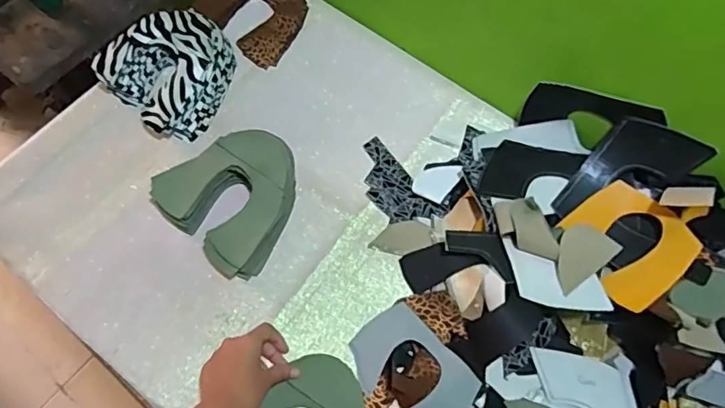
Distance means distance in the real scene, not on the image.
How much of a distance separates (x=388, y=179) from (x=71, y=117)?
1.503ft

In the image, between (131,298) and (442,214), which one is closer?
(131,298)

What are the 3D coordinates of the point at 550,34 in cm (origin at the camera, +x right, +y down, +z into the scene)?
(21.6, -20.0, 64.6)

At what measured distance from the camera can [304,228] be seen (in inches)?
27.46

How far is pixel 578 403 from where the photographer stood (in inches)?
25.03

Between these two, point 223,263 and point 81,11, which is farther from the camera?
point 81,11

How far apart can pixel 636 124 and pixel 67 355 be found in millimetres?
1314

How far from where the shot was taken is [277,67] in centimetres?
79.7

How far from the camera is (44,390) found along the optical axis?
124.3 centimetres

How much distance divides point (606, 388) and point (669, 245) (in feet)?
0.571

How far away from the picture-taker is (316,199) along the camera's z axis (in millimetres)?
713

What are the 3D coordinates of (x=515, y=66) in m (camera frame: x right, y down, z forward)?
(0.191, -0.177, 0.700)

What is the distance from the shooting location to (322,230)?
27.51 inches

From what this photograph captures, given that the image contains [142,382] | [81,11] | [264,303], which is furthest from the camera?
[81,11]

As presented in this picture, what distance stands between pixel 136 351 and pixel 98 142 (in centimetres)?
29.8

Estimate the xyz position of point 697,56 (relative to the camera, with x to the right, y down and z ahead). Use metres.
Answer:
(0.345, -0.155, 0.596)

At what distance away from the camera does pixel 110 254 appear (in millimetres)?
657

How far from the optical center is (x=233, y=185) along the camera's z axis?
0.716 meters

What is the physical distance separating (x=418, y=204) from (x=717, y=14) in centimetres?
37.0

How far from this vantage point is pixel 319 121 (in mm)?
764

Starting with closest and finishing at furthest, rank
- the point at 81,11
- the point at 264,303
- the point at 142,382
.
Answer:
1. the point at 142,382
2. the point at 264,303
3. the point at 81,11

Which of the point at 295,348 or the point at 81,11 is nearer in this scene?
the point at 295,348

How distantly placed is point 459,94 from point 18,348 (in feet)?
4.004
